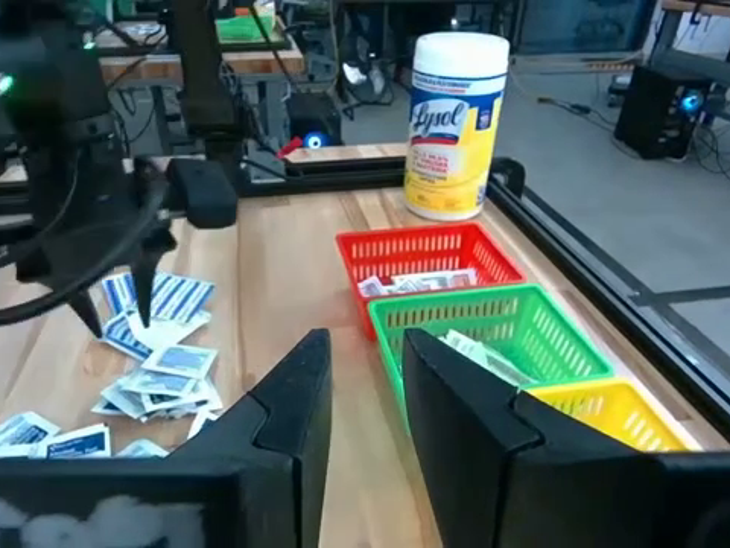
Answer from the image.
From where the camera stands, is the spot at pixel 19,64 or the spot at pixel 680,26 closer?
The spot at pixel 19,64 is nearer the lens.
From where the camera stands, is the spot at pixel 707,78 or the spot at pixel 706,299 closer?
The spot at pixel 706,299 is nearer the lens.
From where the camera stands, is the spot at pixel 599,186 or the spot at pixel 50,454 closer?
The spot at pixel 50,454 is nearer the lens.
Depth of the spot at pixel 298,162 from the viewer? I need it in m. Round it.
Somewhere near 0.8 m.
